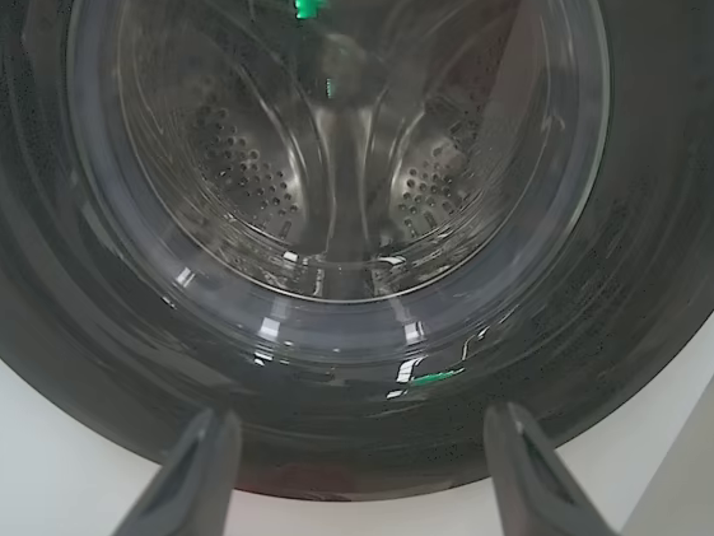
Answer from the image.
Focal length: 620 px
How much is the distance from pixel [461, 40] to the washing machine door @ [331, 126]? 0.092 m
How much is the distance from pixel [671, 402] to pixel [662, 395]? 0.012 m
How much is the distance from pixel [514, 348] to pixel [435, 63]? 0.182 m
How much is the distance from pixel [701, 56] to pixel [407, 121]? 0.163 m
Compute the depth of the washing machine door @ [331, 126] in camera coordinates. 0.402 m
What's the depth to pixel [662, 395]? 0.436 m
